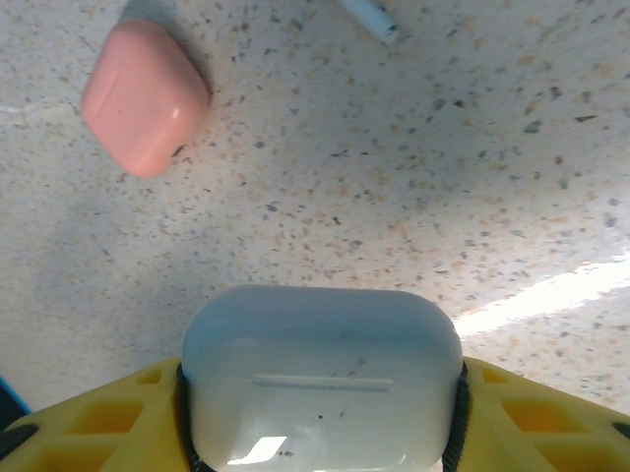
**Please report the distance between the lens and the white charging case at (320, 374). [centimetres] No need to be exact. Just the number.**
7

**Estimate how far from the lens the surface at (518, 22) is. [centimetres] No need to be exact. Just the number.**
10

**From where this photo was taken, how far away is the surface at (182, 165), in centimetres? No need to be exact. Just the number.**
17

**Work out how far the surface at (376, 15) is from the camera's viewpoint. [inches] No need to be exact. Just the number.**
4

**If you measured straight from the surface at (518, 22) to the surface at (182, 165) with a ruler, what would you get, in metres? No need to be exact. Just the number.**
0.14

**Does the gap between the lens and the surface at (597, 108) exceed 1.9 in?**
yep

